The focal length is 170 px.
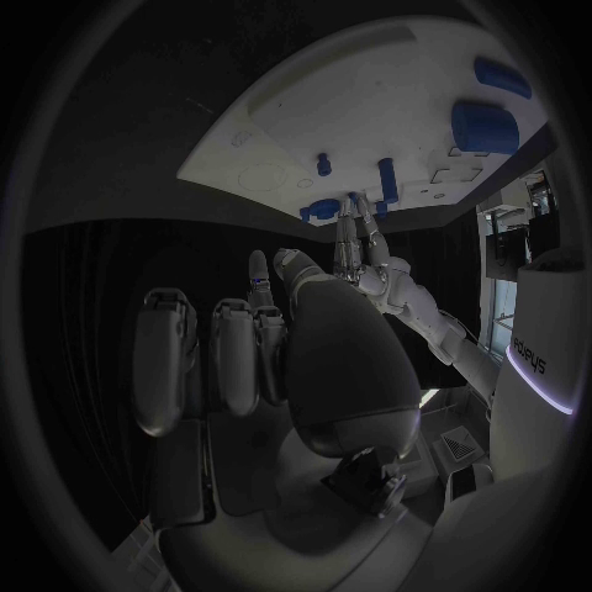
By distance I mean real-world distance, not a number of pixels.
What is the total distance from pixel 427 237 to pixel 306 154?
4.331 ft

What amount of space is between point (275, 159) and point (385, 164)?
117 millimetres

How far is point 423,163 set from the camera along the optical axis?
14.8 cm

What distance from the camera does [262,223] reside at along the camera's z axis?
38.5cm

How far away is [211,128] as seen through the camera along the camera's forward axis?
0.331 ft

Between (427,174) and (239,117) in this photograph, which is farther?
(427,174)

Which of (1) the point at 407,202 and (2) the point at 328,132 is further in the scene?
(1) the point at 407,202

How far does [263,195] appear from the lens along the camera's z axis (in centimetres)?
23.3

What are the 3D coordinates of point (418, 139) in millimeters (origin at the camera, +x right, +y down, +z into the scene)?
(131, -129, 112)

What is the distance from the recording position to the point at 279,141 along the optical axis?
110 mm

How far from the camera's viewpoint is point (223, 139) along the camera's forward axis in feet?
0.367

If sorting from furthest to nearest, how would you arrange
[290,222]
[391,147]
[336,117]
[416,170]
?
[290,222] > [416,170] > [391,147] > [336,117]

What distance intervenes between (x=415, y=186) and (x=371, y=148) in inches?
5.90

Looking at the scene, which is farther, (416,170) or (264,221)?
(264,221)

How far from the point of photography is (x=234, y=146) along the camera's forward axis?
0.123 metres

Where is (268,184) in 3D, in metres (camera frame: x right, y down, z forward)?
(-0.032, -0.121, 0.205)

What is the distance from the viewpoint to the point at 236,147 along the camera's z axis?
125 millimetres

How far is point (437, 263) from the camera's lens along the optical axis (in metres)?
0.968

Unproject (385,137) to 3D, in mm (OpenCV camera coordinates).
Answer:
(82, -110, 106)

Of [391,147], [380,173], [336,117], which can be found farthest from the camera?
[380,173]

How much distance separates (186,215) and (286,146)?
0.219m

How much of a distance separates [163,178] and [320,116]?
17.2 centimetres
